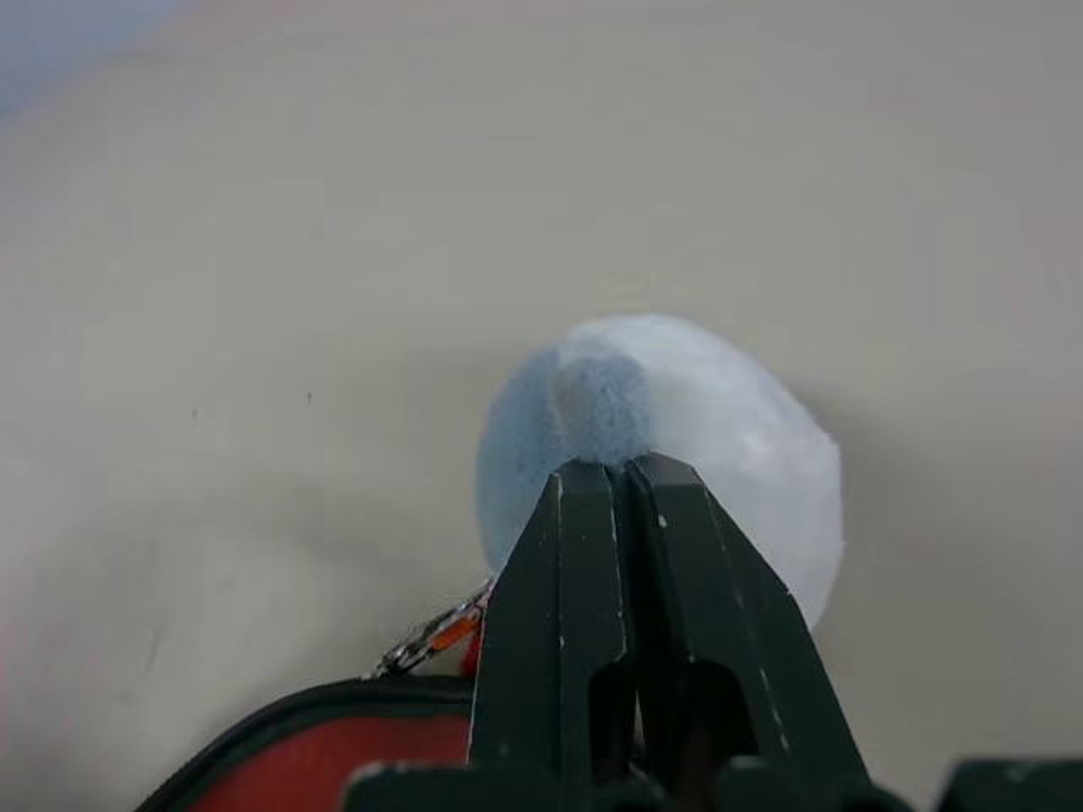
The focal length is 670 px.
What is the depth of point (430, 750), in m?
0.145
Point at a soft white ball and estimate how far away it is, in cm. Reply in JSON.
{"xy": [630, 388], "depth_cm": 10.3}
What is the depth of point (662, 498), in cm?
7.7
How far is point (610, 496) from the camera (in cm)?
7.9
